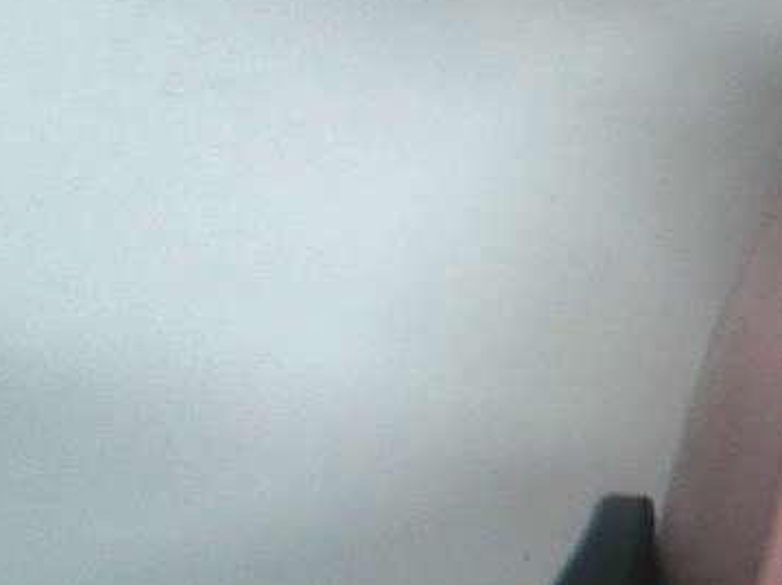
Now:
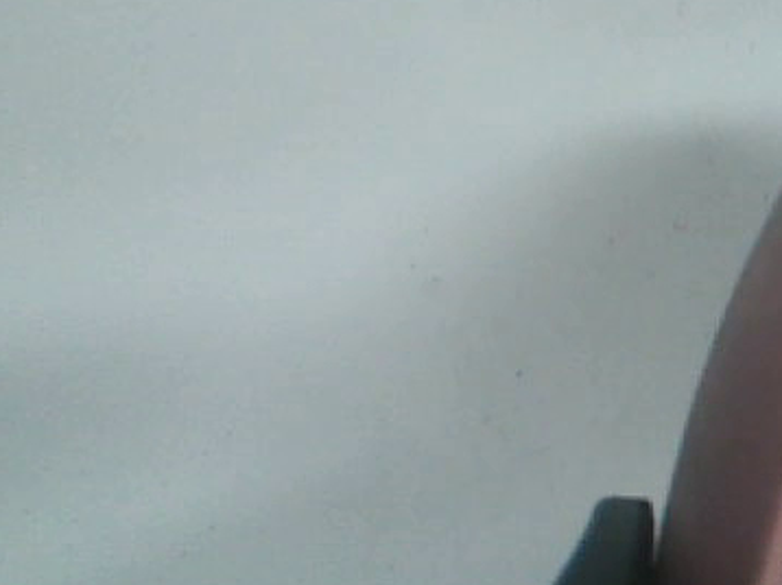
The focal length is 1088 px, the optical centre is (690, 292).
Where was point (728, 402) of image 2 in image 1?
moved
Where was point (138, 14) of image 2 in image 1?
out of view
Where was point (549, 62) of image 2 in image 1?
out of view
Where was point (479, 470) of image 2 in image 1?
out of view
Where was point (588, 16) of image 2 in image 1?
out of view
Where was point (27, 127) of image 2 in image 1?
out of view
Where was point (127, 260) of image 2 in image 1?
out of view
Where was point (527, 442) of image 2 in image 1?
out of view
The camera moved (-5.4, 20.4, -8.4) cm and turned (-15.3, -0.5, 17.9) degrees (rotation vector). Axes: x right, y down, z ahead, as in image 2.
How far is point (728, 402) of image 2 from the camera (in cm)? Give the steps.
Match in image 1: it moved, so can't triangulate
Depth by eye ~ 9.6 cm
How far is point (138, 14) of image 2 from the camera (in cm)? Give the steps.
Match in image 1: out of view, so can't triangulate
Depth by eye ~ 21.3 cm
